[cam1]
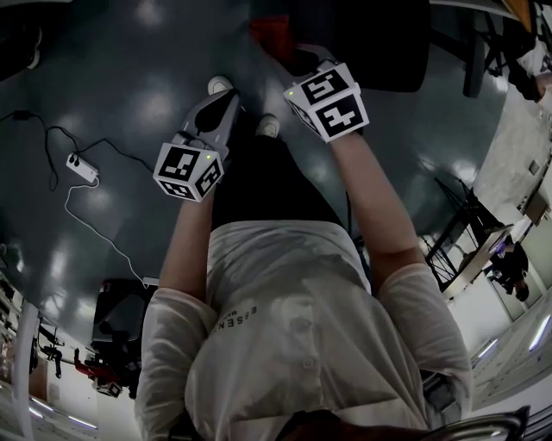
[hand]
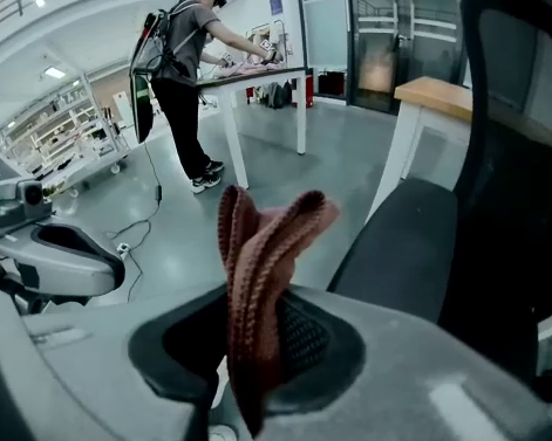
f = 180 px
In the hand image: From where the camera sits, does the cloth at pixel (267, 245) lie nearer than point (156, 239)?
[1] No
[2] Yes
[2]
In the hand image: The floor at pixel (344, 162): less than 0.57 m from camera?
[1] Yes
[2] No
[2]
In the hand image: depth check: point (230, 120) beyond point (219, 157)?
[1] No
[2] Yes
[1]
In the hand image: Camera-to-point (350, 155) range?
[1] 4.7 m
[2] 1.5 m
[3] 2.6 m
[2]
